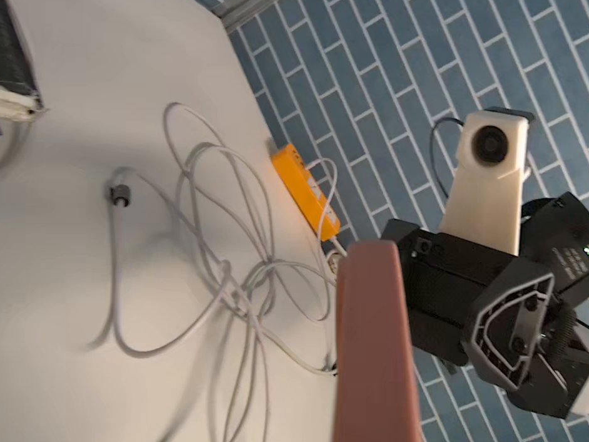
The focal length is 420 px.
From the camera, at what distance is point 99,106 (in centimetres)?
37.5

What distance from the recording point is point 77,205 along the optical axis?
0.312 m

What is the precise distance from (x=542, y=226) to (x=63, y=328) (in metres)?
0.310

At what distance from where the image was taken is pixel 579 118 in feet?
1.981

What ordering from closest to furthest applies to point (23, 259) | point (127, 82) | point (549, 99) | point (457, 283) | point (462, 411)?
point (457, 283) → point (23, 259) → point (127, 82) → point (549, 99) → point (462, 411)

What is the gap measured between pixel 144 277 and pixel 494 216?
0.822ft

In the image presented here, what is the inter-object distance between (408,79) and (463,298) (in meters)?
0.557

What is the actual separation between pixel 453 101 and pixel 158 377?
59.0 cm

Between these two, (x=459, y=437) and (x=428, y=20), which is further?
(x=459, y=437)

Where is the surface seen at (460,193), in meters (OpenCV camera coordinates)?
(0.096, -0.014, 0.229)

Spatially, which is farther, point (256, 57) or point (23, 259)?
point (256, 57)

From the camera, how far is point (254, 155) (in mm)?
609

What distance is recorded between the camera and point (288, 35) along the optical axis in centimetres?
76.6

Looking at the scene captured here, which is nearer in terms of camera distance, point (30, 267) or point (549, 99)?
point (30, 267)

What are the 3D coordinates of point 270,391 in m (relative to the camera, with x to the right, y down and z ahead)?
(-0.019, 0.151, 0.408)

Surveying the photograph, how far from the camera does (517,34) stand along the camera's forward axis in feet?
2.052

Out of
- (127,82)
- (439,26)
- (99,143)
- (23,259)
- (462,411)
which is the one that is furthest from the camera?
(462,411)

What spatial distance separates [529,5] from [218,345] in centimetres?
65.3

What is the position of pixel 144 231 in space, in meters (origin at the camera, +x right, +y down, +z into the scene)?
(-0.112, 0.008, 0.357)

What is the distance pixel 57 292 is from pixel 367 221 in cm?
55.4

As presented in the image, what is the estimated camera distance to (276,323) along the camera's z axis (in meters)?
0.473

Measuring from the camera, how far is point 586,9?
58.5 cm

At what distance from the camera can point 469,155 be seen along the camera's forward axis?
0.220m
